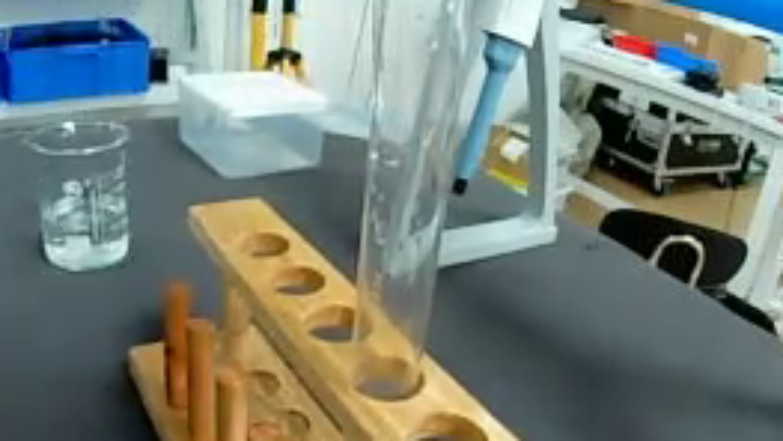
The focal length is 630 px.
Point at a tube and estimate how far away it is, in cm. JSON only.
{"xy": [427, 43], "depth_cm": 13.4}
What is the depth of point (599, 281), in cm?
42.5
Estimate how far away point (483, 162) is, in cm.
233.7
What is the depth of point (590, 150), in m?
2.97
